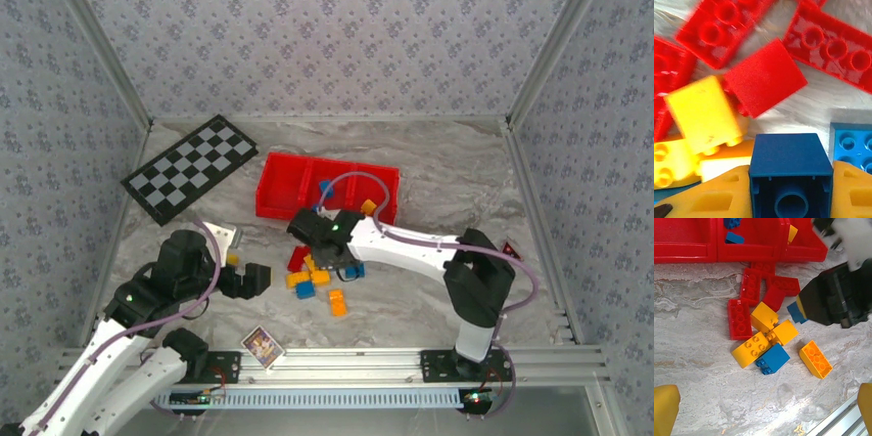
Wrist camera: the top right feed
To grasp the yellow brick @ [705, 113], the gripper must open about 35 millimetres.
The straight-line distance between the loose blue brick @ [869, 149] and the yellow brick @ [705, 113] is 102 millimetres.
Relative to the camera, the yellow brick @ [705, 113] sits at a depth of 135 millimetres.
